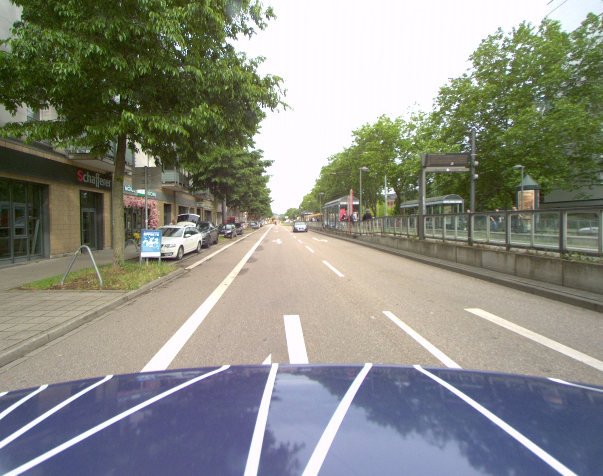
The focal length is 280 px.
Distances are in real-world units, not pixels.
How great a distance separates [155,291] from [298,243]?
13.8 meters

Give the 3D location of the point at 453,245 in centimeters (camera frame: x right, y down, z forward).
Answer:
(453, 22, 892)

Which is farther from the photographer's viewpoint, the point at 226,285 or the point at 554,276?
the point at 226,285

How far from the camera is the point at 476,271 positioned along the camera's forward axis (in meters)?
7.79

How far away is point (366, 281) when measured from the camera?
24.9 feet

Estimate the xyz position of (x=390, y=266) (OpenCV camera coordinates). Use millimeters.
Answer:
(2965, 958, 9862)

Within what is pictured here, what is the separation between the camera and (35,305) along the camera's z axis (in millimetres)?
5091

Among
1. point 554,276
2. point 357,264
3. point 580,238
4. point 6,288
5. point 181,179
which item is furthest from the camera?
point 181,179

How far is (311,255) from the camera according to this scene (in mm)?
13063

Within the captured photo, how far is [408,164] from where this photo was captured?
123ft

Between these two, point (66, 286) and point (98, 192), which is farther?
point (98, 192)

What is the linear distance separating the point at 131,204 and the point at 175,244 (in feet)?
24.3

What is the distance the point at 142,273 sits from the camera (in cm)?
771

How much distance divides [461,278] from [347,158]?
44.8 metres

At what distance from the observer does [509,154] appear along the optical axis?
1175 inches

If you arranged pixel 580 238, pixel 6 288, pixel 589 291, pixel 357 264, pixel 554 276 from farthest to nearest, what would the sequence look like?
pixel 580 238
pixel 357 264
pixel 6 288
pixel 554 276
pixel 589 291

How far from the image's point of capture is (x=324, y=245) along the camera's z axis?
17.7 m

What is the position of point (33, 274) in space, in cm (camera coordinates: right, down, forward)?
(-841, 115, 791)

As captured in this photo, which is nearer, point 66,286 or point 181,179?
point 66,286

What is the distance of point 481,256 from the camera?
7.60 m

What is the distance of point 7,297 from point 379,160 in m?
42.9

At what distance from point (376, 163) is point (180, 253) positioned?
35.7 m

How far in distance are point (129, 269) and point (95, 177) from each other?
266 inches
